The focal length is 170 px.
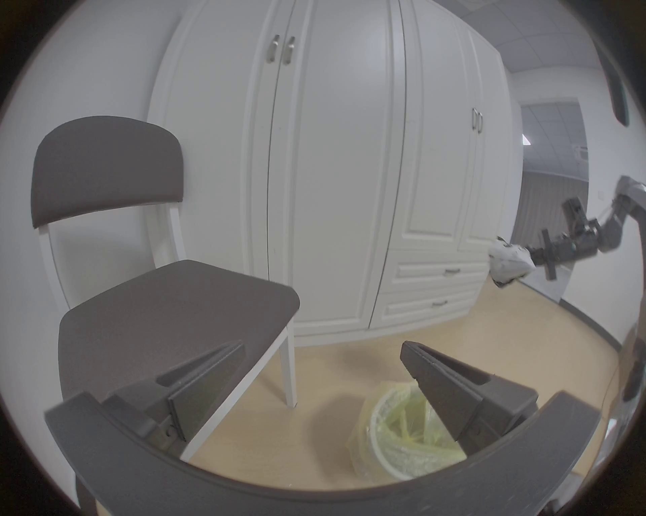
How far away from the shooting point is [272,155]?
41.0 cm

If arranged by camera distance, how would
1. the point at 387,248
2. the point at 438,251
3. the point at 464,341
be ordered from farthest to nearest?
the point at 464,341
the point at 438,251
the point at 387,248

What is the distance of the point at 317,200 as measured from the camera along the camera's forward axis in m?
0.481

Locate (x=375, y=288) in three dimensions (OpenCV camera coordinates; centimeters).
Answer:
(20.2, 10.8, 64.3)

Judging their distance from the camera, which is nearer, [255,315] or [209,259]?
[255,315]

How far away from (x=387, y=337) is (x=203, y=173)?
38.10 inches

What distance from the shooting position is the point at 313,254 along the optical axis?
0.541 metres

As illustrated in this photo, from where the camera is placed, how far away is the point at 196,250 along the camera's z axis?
457 millimetres

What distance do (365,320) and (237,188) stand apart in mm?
671

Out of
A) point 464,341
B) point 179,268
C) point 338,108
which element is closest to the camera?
point 179,268

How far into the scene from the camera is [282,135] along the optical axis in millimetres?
396

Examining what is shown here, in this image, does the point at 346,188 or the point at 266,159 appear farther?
the point at 346,188

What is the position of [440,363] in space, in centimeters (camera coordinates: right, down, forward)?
(4.8, 4.3, 5.7)

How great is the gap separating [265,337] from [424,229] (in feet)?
2.090

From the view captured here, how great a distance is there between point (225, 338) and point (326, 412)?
1.562 feet

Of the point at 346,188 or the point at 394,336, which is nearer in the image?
the point at 346,188

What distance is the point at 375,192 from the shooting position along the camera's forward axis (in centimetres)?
50.7

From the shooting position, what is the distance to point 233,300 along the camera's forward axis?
26.3 centimetres

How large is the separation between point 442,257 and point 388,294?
29.8 cm

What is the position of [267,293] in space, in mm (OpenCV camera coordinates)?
(-97, 60, 296)

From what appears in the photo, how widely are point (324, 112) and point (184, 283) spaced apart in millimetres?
541

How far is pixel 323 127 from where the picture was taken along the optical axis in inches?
16.01

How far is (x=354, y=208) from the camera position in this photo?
512mm
